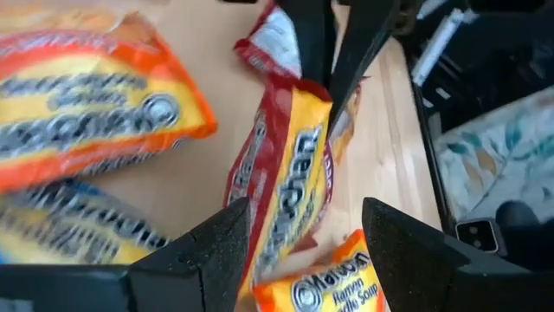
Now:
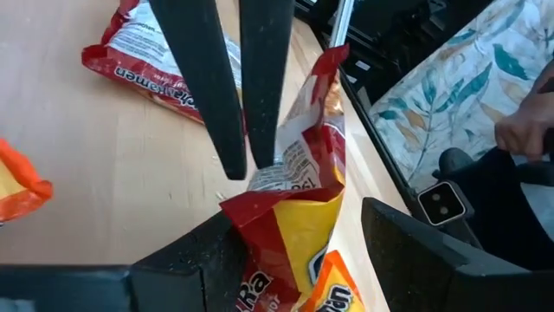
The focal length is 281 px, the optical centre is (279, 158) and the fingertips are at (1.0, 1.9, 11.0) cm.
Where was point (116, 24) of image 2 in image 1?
[258, 25]
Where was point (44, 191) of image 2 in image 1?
[212, 128]
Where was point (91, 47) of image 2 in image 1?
[241, 39]
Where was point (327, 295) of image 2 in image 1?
[352, 256]
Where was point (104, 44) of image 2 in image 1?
[248, 38]
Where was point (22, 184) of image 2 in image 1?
[205, 120]
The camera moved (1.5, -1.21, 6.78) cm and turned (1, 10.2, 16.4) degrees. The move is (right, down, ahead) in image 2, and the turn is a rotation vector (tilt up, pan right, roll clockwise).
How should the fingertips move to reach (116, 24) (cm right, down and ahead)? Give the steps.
In image 1: (258, 25)
Lens distortion: small
With the camera's turn undone = (258, 25) rotated by (-1, -10.2, -16.4) degrees = (170, 44)
Shift in x = 170 − 116 = 54 px
Pixels from centre = 170 − 279 = -109 px
Depth = (focal length × move right − pixels from centre × move ahead) ÷ shift = (281 × 1.5 − (-109) × 6.78) ÷ 54 = (421.5 − (-739.02)) ÷ 54 = 1160.52 ÷ 54 = 21.5 cm
Right of the camera ≈ -12.6 cm
Down from the camera ≈ -10.4 cm
Offset = (right, down, depth) − fingertips = (-12.6, -10.4, 21.5) − (1.0, 1.9, 11.0) = (-13.6, -12.3, 10.5) cm
Would the fingertips close on that exact spot? no
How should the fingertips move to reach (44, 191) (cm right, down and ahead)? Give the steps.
In image 1: (212, 128)
Lens distortion: small
With the camera's turn undone = (212, 128) rotated by (-1, -10.2, -16.4) degrees = (151, 160)
Shift in x = 151 − 44 = 107 px
Pixels from centre = 151 − 279 = -128 px
Depth = (focal length × move right − pixels from centre × move ahead) ÷ shift = (281 × 1.5 − (-128) × 6.78) ÷ 107 = (421.5 − (-867.84)) ÷ 107 = 1289.34 ÷ 107 = 12.0 cm
Right of the camera ≈ -10.2 cm
Down from the camera ≈ 1.4 cm
Offset = (right, down, depth) − fingertips = (-10.2, 1.4, 12.0) − (1.0, 1.9, 11.0) = (-11.2, -0.5, 1.0) cm
Would the fingertips close on that exact spot? no
